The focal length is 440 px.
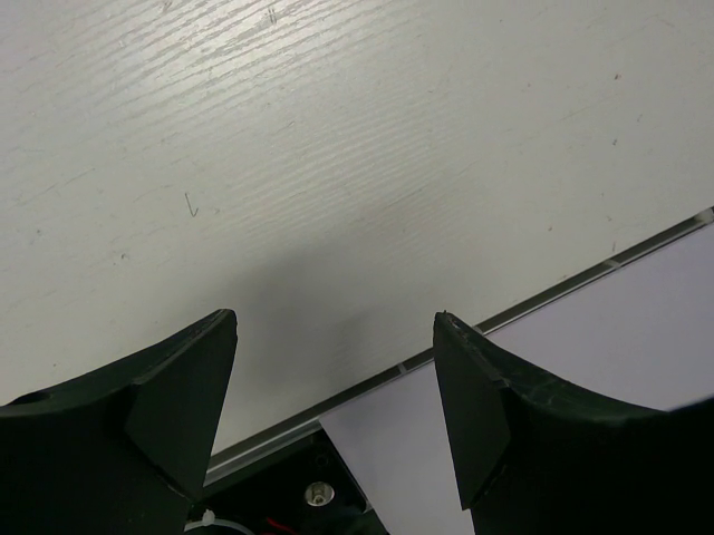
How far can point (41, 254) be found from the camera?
225 millimetres

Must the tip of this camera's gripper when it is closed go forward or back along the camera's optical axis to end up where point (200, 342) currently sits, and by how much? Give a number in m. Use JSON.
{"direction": "back", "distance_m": 0.034}

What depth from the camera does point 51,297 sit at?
0.762 ft

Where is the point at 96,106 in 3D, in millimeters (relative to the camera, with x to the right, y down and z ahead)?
(-121, -80, 208)

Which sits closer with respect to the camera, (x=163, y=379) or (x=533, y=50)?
(x=163, y=379)

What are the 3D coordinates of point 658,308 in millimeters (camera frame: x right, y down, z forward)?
(204, 24, 284)

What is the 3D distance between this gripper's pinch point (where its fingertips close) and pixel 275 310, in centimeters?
10.9

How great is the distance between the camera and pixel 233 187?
228 mm

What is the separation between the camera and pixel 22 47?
19.7 cm

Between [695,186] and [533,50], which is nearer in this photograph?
[533,50]

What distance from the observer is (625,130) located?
0.815 feet

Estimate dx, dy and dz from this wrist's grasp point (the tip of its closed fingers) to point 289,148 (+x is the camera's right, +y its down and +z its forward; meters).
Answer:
(-0.025, -0.080, 0.077)

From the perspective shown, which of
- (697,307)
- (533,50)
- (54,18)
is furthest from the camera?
(697,307)

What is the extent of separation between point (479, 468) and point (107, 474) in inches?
2.92

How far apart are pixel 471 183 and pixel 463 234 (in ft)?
0.097

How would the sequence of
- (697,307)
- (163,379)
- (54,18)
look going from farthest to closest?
(697,307)
(54,18)
(163,379)

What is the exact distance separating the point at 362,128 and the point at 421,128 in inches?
1.26

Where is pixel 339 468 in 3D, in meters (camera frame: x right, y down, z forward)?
(-0.006, 0.129, 0.286)

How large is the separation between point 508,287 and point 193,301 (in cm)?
18.6

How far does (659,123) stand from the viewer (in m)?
0.250

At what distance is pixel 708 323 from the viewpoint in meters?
0.295

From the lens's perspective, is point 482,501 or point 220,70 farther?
point 220,70

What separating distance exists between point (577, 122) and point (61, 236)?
284mm

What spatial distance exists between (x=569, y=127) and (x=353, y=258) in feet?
0.465

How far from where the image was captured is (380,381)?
0.276m

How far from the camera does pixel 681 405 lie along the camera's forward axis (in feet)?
1.034

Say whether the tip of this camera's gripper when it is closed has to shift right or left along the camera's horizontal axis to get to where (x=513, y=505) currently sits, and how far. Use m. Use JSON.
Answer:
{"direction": "right", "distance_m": 0.035}
